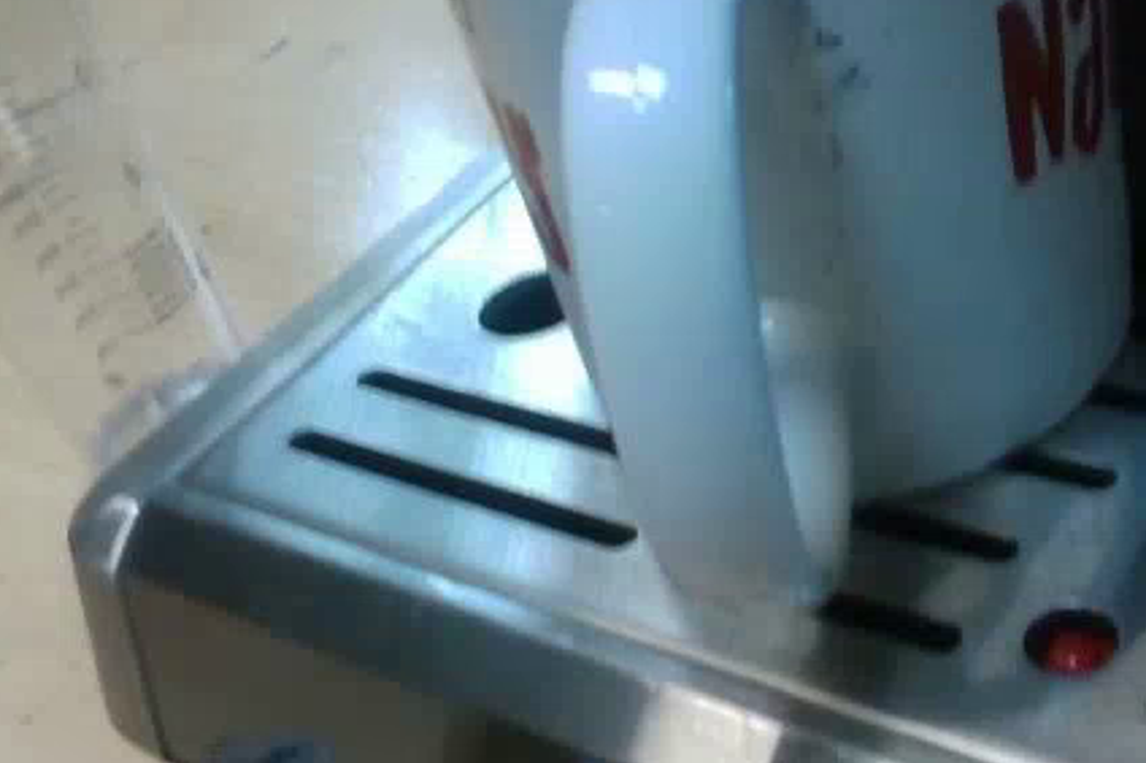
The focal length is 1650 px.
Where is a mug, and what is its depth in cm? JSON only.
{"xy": [785, 22], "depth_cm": 16.6}
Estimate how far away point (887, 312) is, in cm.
19.5
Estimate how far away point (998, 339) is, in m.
0.204
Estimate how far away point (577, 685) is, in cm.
20.8
